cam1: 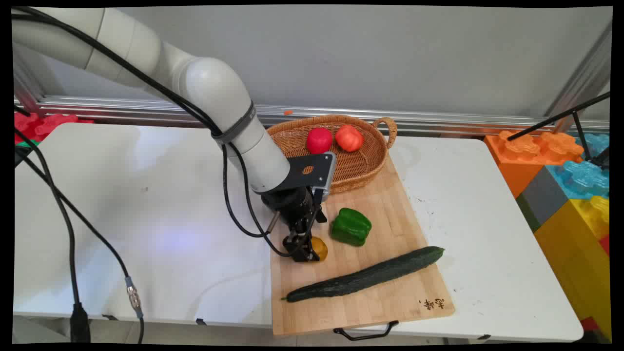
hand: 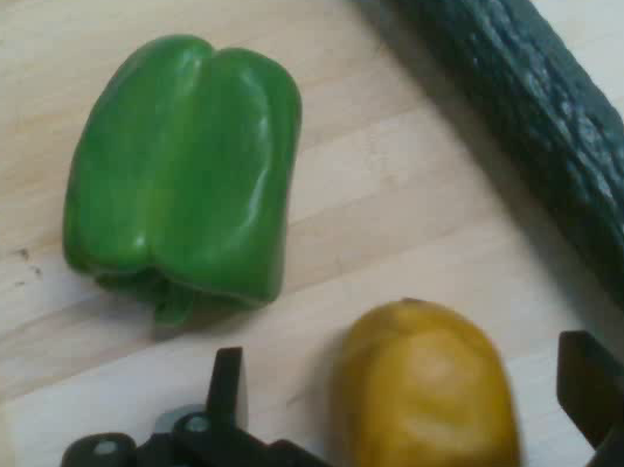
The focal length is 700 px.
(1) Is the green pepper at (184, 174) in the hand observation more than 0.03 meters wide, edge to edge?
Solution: Yes
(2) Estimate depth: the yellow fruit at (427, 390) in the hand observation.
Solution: 0.185 meters
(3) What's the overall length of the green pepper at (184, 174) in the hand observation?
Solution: 0.090 meters
